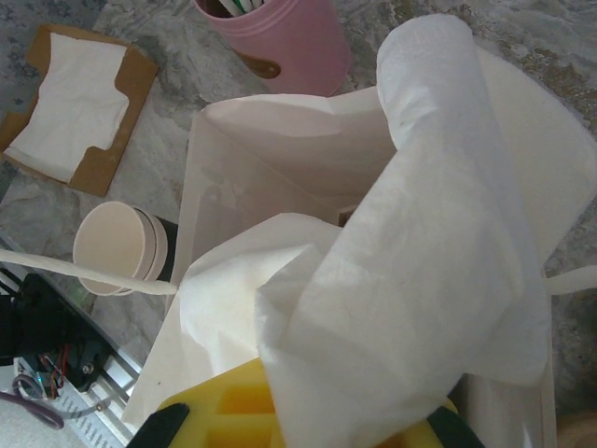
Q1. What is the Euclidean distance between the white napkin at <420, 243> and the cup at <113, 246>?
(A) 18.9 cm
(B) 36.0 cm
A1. B

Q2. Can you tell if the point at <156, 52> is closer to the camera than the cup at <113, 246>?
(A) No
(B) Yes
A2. A

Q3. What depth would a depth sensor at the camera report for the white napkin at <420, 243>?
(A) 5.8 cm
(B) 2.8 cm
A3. A

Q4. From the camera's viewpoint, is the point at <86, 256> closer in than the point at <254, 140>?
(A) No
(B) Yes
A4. A

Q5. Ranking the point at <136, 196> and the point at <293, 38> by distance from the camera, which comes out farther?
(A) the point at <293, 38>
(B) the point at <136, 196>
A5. B

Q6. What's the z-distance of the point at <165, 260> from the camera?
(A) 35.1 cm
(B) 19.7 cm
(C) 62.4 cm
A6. A

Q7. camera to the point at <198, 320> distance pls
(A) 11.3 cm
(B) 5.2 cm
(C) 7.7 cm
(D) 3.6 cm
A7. A

